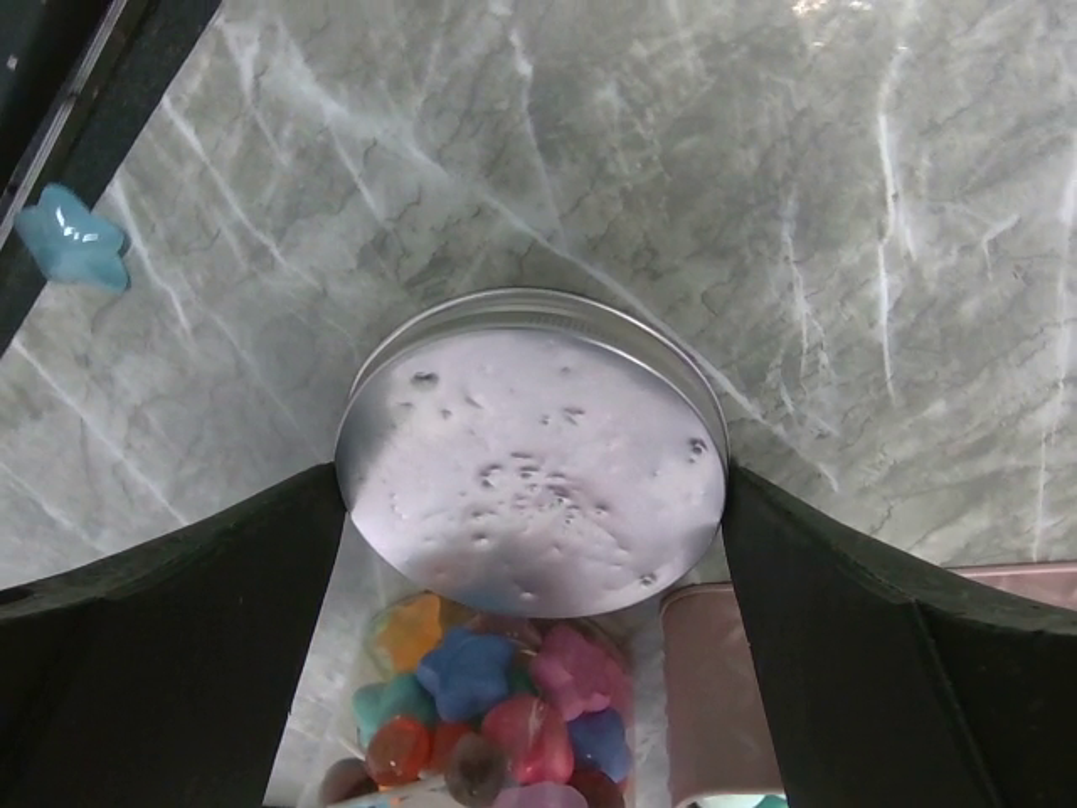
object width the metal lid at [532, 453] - 7.7 cm
